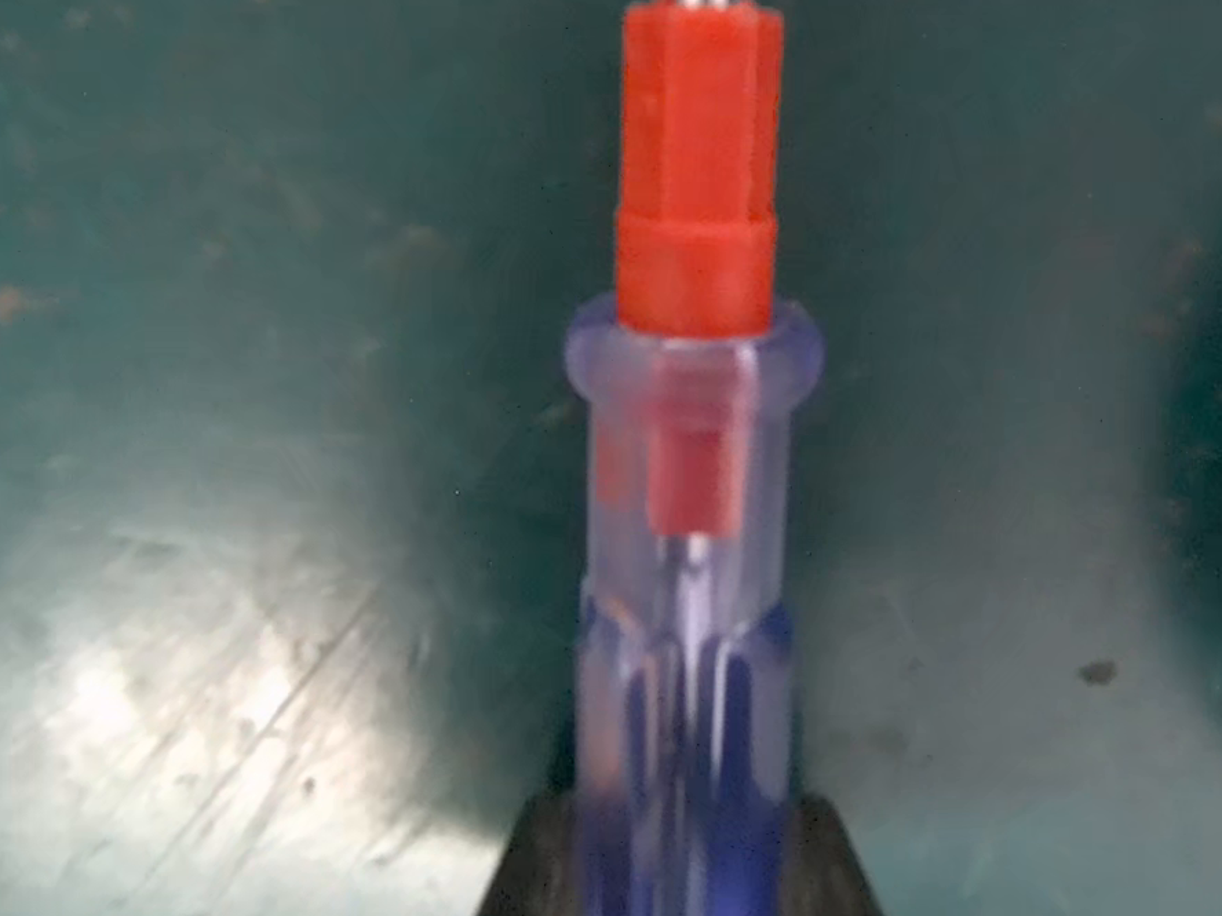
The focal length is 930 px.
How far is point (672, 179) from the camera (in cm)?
7.1
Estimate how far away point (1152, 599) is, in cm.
10.3
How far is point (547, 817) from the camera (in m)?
0.088
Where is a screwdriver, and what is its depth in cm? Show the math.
Pixel: (689, 356)
Opposite edges: (565, 347), (821, 347)
Span in the image = 821 - 565 = 256 px
True span ~ 2.1 cm
Distance from the camera = focal length * true span / span in the image = 930 * 2.1 / 256 = 7.6 cm
